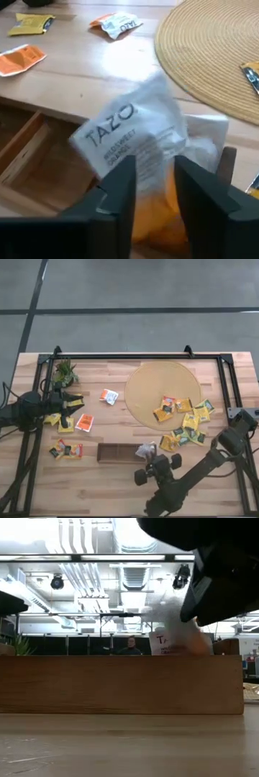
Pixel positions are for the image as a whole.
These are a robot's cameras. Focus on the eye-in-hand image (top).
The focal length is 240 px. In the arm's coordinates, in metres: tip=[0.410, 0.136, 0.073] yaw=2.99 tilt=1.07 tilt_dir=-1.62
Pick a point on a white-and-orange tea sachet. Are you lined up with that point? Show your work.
White-and-orange tea sachet: at (132, 136)
Going straight down, the gripper lands at: (160, 171)
Error right in the picture: about -0.012 m
Error up in the picture: about 0.013 m
Picture right, in the arm's axes = (cos(yaw), sin(yaw)) = (cos(2.99), sin(2.99)) = (-0.989, 0.151)
Picture up, in the arm's axes = (-sin(yaw), cos(yaw)) = (-0.151, -0.989)
Move = error right * picture right + error up * picture up = -0.012 * (-0.989, 0.151) + 0.013 * (-0.151, -0.989) = (0.010, -0.015) m
Goal = tip + move = (0.410, 0.136) + (0.010, -0.015) = (0.420, 0.121) m
Distance to move = sqrt(0.010^2 + (-0.015)^2) = 0.018 m
Lined up (within 0.02 m)? 0.018 < 0.02, so yes
